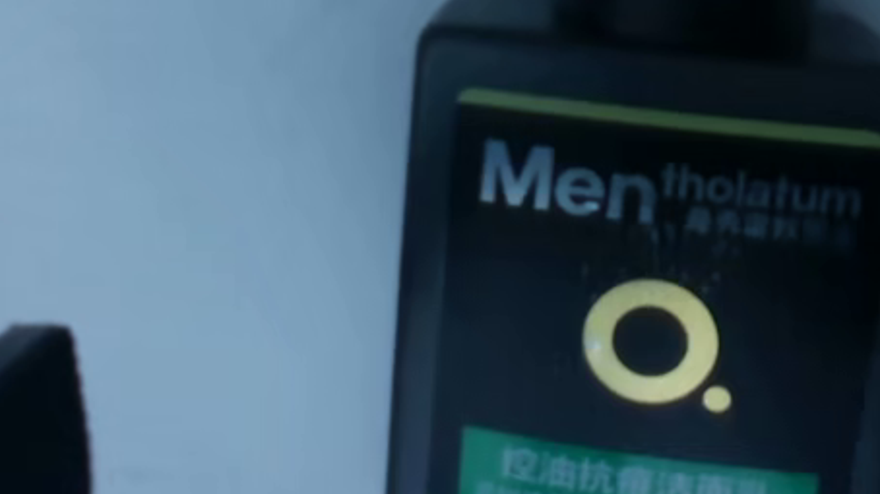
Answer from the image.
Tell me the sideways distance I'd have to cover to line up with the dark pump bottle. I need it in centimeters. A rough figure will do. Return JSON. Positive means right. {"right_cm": 2}
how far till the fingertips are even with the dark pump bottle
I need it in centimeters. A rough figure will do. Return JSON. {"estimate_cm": 3}
